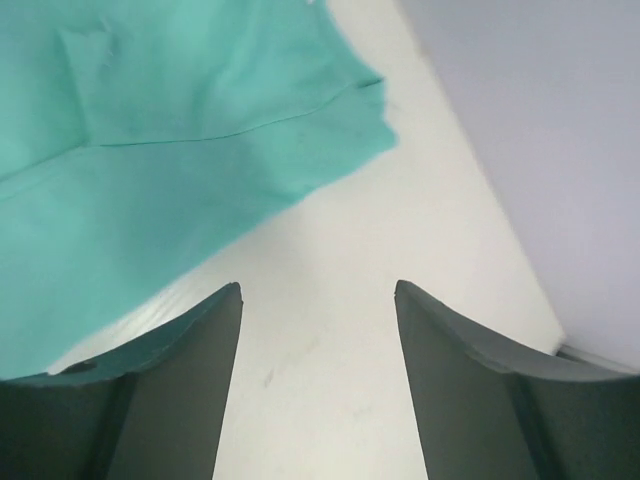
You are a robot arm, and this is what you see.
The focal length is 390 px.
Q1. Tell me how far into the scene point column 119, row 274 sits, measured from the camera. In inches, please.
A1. The z-distance from the camera to point column 119, row 274 is 9.5 in.

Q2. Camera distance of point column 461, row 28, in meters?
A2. The camera sees point column 461, row 28 at a depth of 0.308 m.

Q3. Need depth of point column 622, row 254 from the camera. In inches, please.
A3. Point column 622, row 254 lies at roughly 13.9 in from the camera.

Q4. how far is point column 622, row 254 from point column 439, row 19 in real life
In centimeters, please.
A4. The distance from point column 439, row 19 to point column 622, row 254 is 26.5 cm.

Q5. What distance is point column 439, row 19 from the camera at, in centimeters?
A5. Relative to the camera, point column 439, row 19 sits at a depth of 31.5 cm.

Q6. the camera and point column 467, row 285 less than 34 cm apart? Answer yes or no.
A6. No.

